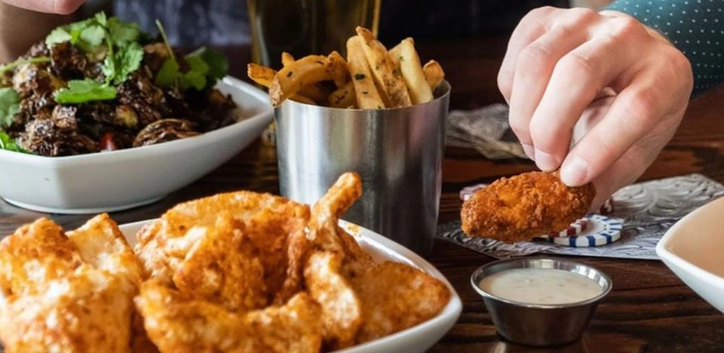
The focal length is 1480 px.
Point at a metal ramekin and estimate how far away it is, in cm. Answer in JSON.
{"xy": [536, 314], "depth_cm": 64.6}
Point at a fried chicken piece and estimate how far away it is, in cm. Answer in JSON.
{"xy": [206, 212], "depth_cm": 66.3}
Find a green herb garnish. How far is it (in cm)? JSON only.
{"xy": [104, 41], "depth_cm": 89.9}
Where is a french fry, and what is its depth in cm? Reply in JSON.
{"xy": [384, 70], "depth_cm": 74.0}
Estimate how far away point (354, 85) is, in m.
0.74
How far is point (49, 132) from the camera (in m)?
0.83
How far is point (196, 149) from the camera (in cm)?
83.4
